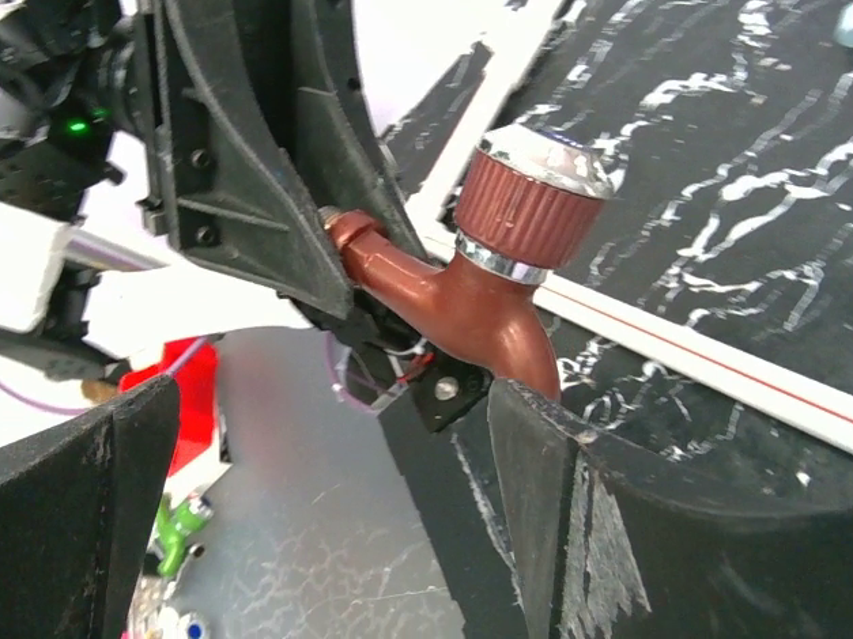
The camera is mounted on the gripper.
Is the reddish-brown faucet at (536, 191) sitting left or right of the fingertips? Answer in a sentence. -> From the hand's current position, the reddish-brown faucet is to the right.
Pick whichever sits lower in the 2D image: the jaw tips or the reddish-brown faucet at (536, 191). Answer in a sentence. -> In the 2D image, the jaw tips appear lower than the reddish-brown faucet at (536, 191).
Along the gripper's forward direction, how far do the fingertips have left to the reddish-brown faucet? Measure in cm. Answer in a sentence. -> Projected onto the approach axis, the distance from the fingertips to the reddish-brown faucet comes to 3.5 cm.
